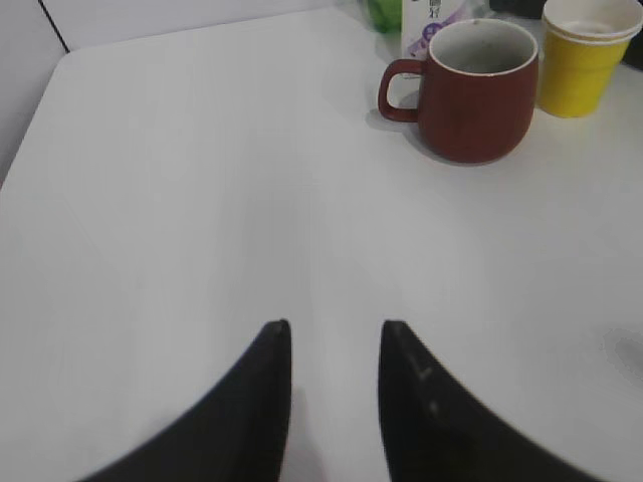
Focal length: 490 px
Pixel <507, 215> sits 36 centimeters from the camera.
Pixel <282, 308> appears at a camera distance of 33 centimeters.
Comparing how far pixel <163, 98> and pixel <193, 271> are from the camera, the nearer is pixel <193, 271>.
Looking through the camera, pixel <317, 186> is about 40 centimeters away.
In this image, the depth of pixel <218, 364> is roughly 31 centimeters.
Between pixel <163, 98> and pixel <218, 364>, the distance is 31 centimeters.
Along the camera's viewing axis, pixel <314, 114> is 47 centimeters out.
